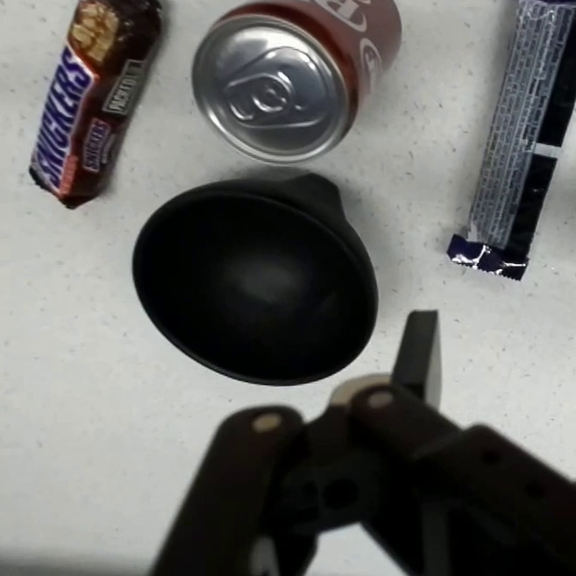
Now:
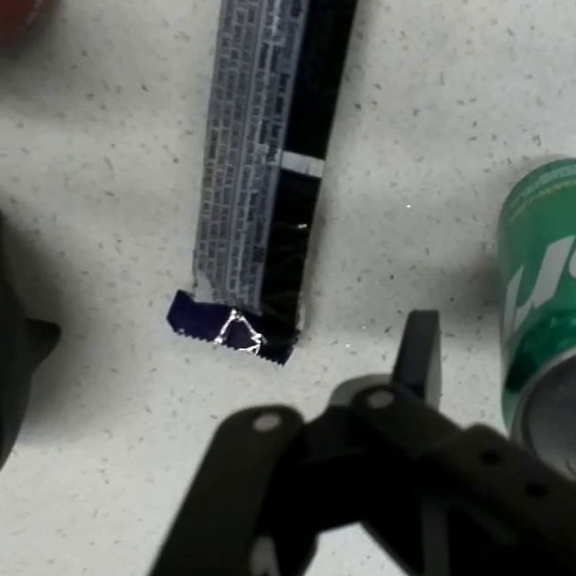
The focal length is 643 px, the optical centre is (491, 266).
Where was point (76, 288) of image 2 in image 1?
[378, 236]
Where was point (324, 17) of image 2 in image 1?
[572, 61]
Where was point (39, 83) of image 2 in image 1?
[374, 106]
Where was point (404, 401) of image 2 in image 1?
on the gripper
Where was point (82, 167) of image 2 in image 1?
[393, 157]
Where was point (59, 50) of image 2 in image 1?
[389, 85]
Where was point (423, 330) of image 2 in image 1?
on the gripper
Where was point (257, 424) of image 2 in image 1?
on the gripper
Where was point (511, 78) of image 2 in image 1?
out of view
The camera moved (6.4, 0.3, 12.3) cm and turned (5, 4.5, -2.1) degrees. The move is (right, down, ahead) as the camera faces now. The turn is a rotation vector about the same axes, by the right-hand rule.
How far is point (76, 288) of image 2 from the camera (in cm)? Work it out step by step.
Match in image 1: (378, 236)
Lens distortion: small
With the camera's turn undone = (378, 236) rotated by (-5, -4.5, 2.1) degrees = (325, 287)
Disparity in x = 325 - 76 = 249 px
Pixels from centre = 325 - 491 = -166 px
Depth = (focal length * move right - pixels from centre * move ahead) / disparity = (643 * 6.4 - (-166) * 12.3) / 249 = (4115.2 - (-2041.8)) / 249 = 6157 / 249 = 24.7 cm
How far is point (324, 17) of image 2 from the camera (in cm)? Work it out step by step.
Match in image 1: (572, 61)
Lens distortion: small
With the camera's turn undone = (572, 61) rotated by (-5, -4.5, 2.1) degrees = (526, 125)
Disparity in x = 526 - 324 = 202 px
Pixels from centre = 526 - 491 = 35 px
Depth = (focal length * move right - pixels from centre * move ahead) / disparity = (643 * 6.4 - 35 * 12.3) / 202 = (4115.2 - 430.5) / 202 = 3684.7 / 202 = 18.2 cm
